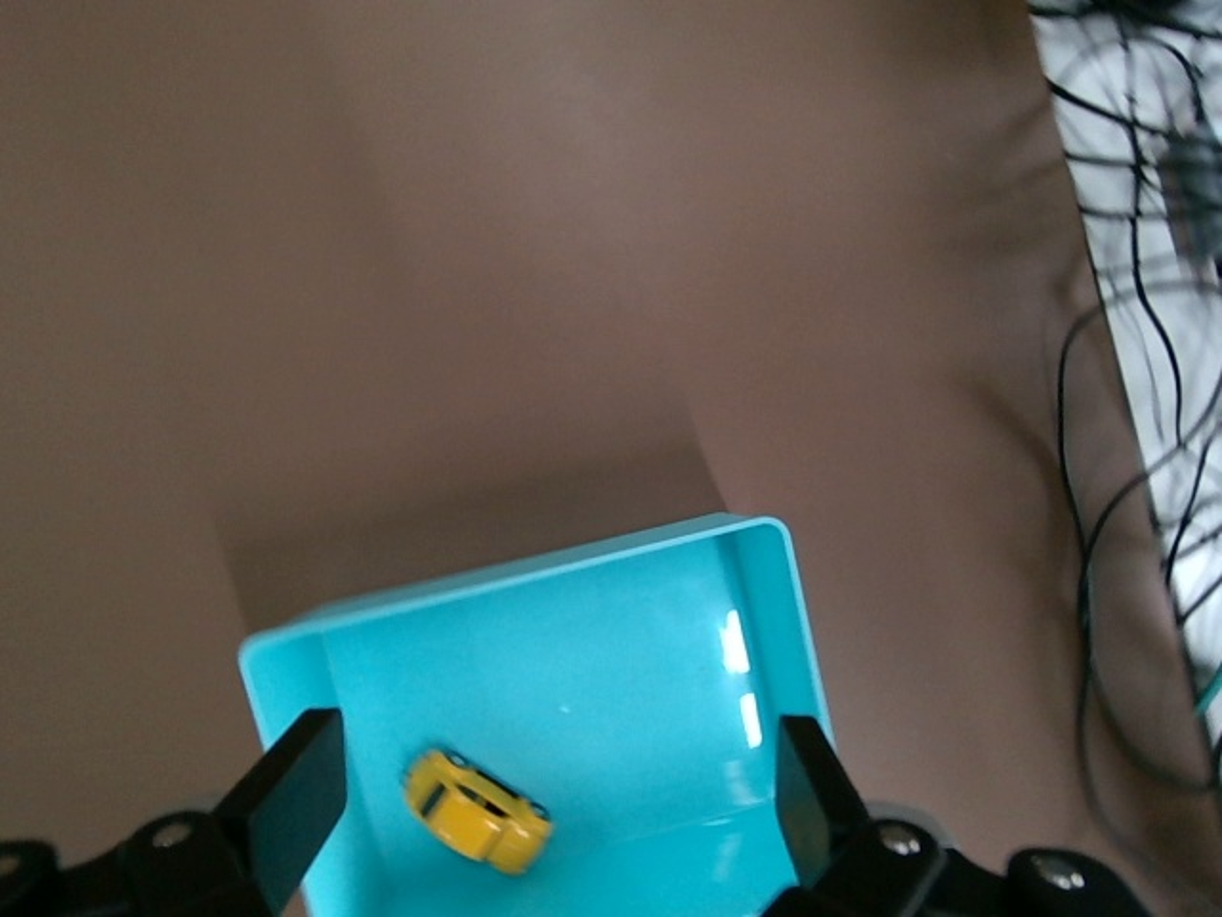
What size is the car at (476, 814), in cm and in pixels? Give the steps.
Real size ≈ 10.5 cm
Opposite edges: (409, 773), (539, 853)
Size in the image = sqrt((539 - 409)^2 + (853 - 773)^2) = 153 px
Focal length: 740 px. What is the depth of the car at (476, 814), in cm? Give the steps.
Distance = focal length * real size / size in the image = 740 * 10.5 / 153 = 50.8 cm
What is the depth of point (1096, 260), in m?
0.537
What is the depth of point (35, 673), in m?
0.492
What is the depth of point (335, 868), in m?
0.451
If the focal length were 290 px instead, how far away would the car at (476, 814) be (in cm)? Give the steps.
Distance = focal length * real size / size in the image = 290 * 10.5 / 153 = 19.9 cm
